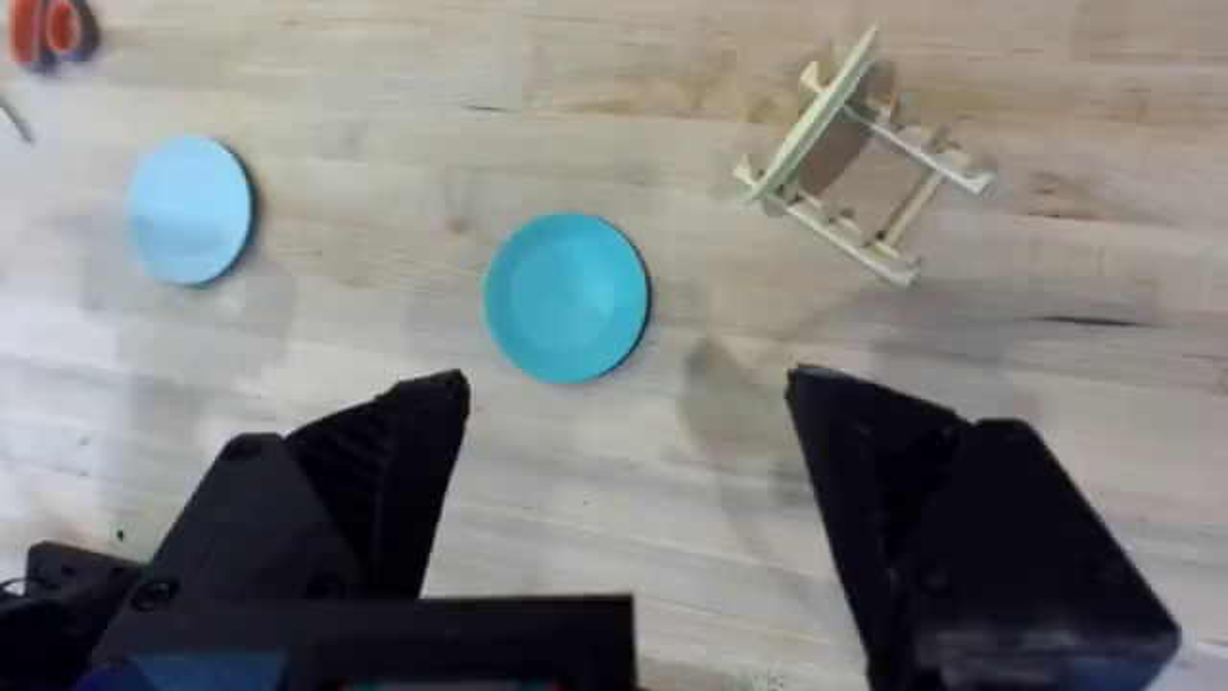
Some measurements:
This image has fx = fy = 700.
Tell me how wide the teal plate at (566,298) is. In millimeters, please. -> 115 millimeters, roughly.
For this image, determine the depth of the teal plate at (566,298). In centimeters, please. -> Somewhere near 48 centimeters.
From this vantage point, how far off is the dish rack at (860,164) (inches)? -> 17 inches from the camera.
